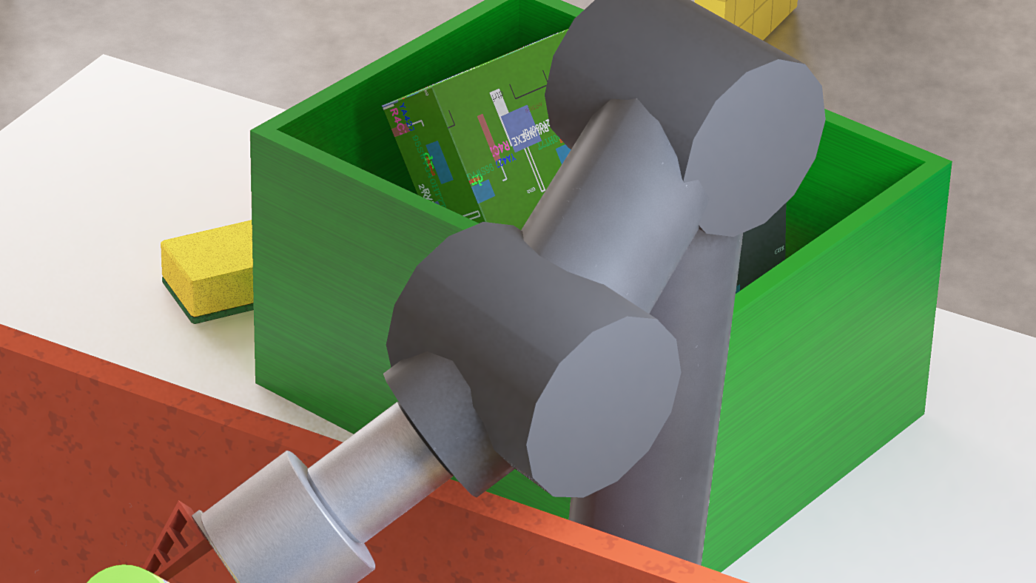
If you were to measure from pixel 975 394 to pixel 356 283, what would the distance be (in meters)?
0.49

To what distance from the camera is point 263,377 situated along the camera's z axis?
2550 millimetres

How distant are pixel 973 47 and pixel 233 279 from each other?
6.446ft

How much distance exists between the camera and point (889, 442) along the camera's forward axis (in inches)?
99.03

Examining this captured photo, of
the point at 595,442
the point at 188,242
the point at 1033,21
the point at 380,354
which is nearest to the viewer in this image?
the point at 595,442

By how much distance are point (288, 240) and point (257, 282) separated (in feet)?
0.20

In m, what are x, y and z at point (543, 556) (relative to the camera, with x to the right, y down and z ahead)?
(0.014, 0.148, 1.902)

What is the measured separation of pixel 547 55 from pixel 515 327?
740 millimetres

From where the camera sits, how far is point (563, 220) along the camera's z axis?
1.86m

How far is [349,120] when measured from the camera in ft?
8.22

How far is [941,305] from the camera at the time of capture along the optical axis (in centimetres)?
388.0

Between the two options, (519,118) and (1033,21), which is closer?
(519,118)

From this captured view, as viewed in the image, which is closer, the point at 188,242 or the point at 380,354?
the point at 380,354

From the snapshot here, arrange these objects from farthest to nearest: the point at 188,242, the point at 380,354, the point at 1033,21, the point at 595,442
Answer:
the point at 1033,21 > the point at 188,242 > the point at 380,354 > the point at 595,442

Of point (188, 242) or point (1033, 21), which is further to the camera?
point (1033, 21)

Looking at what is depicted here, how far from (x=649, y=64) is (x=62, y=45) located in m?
2.51

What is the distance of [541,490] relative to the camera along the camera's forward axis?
239.7 cm

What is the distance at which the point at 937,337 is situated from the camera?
2633 mm

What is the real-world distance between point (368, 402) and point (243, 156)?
1.370 ft

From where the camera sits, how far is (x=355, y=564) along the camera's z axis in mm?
1834

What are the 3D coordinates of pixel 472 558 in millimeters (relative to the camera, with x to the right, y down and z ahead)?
(-26, 150, 1930)

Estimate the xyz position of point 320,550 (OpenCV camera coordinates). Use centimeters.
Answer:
(-10.5, 13.8, 182.2)

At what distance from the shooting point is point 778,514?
241.7 cm
